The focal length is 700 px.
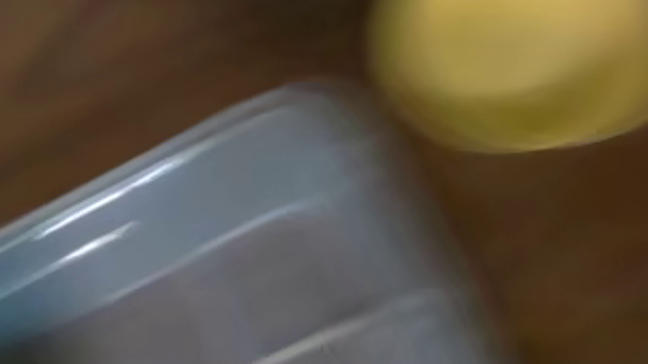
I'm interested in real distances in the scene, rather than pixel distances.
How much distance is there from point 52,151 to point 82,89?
0.042 metres

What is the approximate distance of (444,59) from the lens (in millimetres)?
395

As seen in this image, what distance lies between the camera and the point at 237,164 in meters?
0.388

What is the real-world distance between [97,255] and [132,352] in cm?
5.8

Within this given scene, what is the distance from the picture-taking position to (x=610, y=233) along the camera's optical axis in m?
0.373

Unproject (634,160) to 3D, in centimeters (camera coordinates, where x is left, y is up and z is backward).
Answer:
(-14.8, 1.0, -37.9)

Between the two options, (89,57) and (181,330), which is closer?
(181,330)

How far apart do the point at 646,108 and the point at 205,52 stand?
22.8cm

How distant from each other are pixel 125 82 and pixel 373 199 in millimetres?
158

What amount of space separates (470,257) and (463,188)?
1.39 inches

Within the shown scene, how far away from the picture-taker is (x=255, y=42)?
40.1 cm

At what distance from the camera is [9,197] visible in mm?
390

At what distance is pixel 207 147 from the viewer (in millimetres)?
391

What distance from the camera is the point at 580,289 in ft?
1.208

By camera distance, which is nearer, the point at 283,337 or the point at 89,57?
the point at 283,337

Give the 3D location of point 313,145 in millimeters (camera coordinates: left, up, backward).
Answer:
(8, 20, -388)

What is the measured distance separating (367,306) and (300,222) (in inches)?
2.18

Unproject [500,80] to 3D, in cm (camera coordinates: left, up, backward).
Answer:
(-8.9, 5.3, -39.1)

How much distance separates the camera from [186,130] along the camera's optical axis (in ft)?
1.291

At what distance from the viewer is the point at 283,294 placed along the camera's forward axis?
37.2 cm
